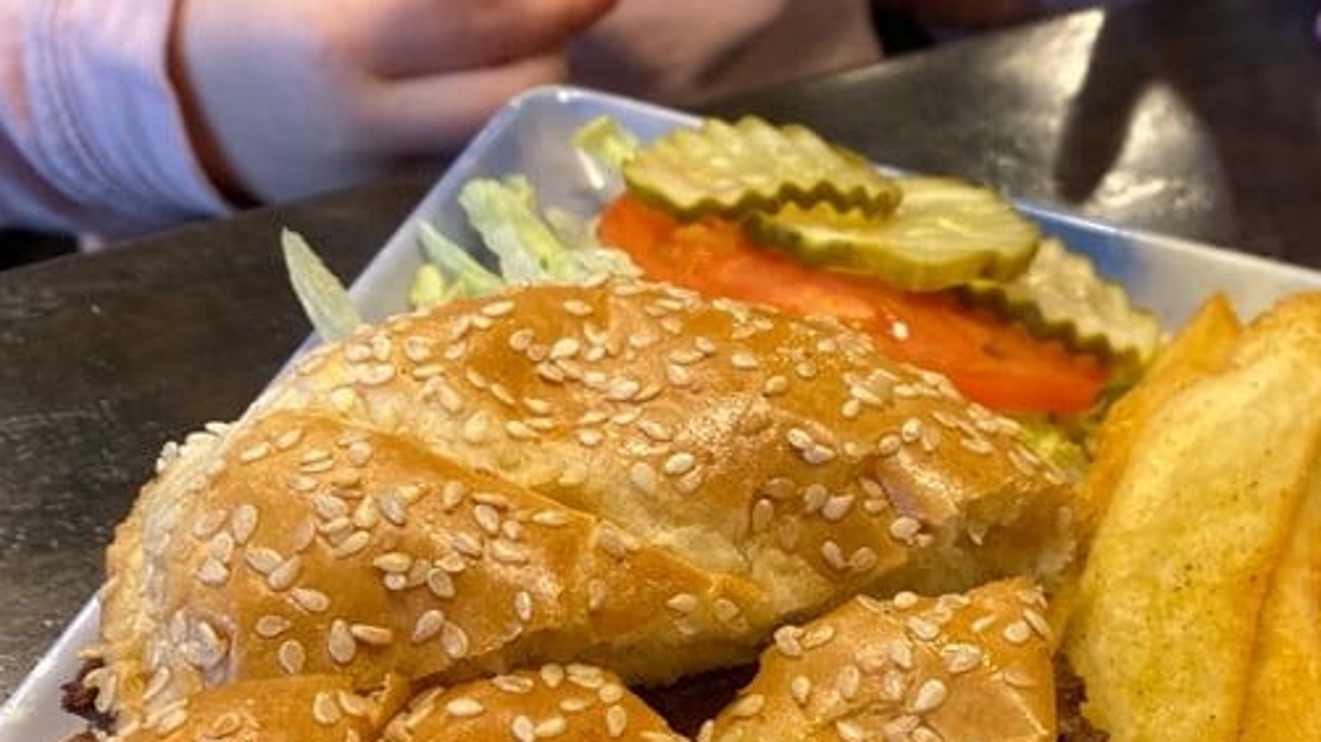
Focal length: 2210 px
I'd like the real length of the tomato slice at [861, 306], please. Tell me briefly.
Maybe 0.073 meters.
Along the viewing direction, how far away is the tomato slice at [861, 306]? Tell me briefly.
Approximately 0.302 meters.
